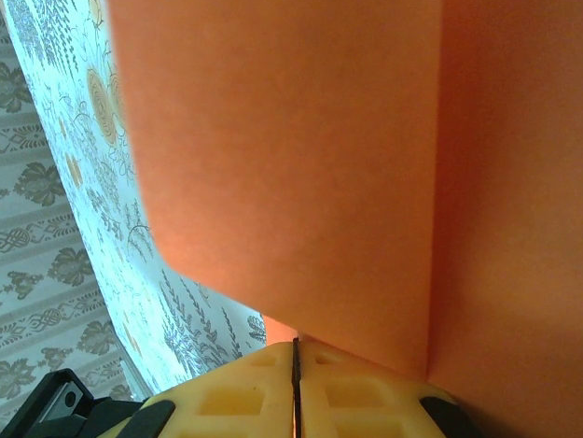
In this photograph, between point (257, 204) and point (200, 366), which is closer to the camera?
point (257, 204)

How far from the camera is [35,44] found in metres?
0.300

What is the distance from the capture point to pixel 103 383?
26.02 inches

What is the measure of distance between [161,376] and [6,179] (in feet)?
1.340

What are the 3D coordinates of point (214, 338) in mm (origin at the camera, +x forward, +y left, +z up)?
(163, 35, -54)

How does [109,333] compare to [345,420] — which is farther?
[109,333]

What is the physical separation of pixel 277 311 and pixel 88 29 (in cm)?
16.4

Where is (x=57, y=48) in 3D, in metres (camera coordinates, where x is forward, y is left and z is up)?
(0.235, 0.153, 0.111)

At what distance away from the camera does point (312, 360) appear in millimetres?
78

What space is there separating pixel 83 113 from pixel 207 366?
6.98 inches

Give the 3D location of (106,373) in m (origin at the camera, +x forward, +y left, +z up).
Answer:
(0.662, 0.338, -0.282)

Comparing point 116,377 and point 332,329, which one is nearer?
point 332,329

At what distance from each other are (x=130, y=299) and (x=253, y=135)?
31.0 cm

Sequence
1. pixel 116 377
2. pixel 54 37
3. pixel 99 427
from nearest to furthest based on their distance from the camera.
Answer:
pixel 99 427 → pixel 54 37 → pixel 116 377

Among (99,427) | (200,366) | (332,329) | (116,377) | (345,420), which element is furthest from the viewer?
(116,377)

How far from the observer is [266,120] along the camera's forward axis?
6.6cm

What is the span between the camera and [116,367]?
67.0 cm

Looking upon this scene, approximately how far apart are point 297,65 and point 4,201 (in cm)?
63.2

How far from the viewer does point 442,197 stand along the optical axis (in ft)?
0.176

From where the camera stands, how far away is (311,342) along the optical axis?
0.087 metres

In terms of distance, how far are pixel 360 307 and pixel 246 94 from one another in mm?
45

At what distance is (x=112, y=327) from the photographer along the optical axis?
0.654m

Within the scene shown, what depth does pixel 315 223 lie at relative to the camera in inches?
2.71
